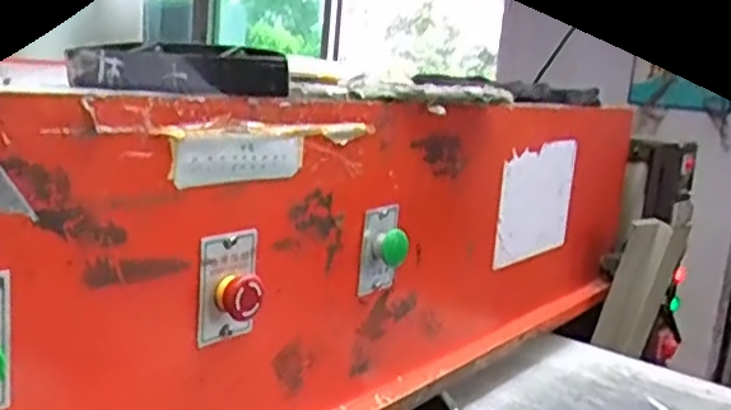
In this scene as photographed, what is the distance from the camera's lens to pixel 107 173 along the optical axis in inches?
19.99

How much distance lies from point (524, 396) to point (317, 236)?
0.47 metres

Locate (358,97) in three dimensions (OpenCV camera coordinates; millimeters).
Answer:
(-6, -100, 695)

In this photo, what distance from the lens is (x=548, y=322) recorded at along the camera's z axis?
1175mm

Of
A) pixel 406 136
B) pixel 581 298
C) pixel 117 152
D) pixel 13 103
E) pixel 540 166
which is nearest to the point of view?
pixel 13 103

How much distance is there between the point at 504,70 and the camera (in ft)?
7.69

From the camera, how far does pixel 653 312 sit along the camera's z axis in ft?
4.63

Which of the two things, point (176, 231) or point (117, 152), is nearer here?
point (117, 152)

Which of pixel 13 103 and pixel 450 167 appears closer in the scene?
pixel 13 103

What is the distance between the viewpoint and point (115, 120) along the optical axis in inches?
19.61

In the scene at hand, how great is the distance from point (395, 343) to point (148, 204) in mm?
378

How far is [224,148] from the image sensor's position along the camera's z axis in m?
0.57

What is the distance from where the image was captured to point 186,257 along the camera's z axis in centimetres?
57.3

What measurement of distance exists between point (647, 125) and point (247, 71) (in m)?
1.23

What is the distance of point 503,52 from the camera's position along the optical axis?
2.30 m

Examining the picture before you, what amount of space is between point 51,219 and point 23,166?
4.3 cm

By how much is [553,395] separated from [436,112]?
46.7 cm

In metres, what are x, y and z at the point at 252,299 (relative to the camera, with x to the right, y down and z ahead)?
(-0.090, 0.076, 0.598)

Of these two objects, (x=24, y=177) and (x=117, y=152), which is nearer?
(x=24, y=177)

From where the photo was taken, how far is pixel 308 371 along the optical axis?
728 mm

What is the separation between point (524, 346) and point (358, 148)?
50.5 centimetres

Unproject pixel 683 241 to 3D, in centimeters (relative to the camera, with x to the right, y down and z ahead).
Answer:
(52.5, 6.0, 123.8)

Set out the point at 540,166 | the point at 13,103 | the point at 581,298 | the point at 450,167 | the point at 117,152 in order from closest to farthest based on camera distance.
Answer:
1. the point at 13,103
2. the point at 117,152
3. the point at 450,167
4. the point at 540,166
5. the point at 581,298
